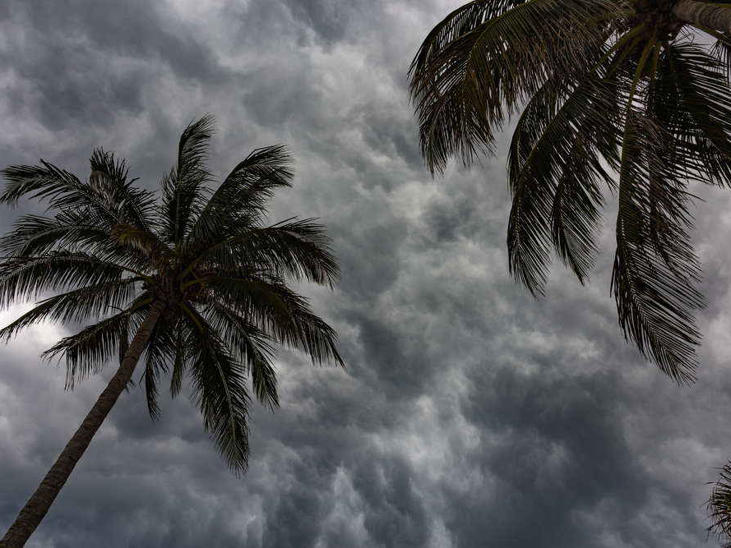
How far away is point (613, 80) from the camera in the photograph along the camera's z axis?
5.75 metres

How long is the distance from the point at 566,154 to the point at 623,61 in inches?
64.7

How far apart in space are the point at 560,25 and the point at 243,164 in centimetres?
751

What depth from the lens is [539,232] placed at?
657 cm

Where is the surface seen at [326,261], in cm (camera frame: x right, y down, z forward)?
(-84, -26, 978)

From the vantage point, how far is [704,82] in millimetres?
6145

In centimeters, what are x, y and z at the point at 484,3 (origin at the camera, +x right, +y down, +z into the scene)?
(159, -361, 602)

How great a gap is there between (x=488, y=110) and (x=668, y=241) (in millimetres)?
2505

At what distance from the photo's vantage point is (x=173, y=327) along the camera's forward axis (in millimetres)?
11604

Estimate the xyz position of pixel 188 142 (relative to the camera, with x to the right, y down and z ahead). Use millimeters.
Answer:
(-4238, -3159, 11121)

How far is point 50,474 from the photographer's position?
7.20m

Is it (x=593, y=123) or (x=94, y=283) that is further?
(x=94, y=283)

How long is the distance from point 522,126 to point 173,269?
24.5 feet

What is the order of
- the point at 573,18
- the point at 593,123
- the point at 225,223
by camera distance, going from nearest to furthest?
the point at 573,18 → the point at 593,123 → the point at 225,223

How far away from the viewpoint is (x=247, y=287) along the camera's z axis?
29.3ft

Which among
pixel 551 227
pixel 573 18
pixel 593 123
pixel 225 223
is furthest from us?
pixel 225 223

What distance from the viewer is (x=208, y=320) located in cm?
1079

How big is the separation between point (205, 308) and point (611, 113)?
29.7 ft

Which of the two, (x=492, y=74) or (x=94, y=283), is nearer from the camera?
(x=492, y=74)

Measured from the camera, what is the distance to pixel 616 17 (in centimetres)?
498

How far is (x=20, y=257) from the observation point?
32.0 ft

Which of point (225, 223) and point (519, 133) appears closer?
point (519, 133)

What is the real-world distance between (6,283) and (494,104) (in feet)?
32.7
